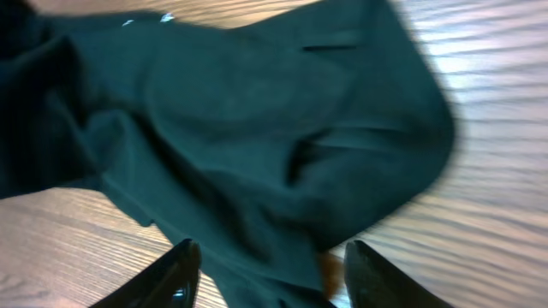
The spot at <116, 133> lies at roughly 10 inches from the camera.
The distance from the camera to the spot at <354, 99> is 7 inches.
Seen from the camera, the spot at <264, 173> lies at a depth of 8 inches.
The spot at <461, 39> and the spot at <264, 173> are 6 inches apart.
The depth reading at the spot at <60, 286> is 12 inches.
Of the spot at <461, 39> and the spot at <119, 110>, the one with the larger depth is the spot at <119, 110>.
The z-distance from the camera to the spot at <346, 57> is 7 inches.
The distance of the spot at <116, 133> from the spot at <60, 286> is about 8 inches.
